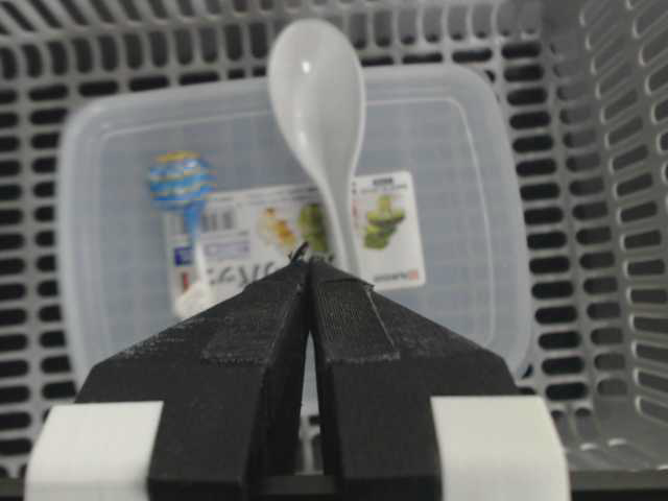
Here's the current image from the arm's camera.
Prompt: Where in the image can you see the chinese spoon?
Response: 318,124

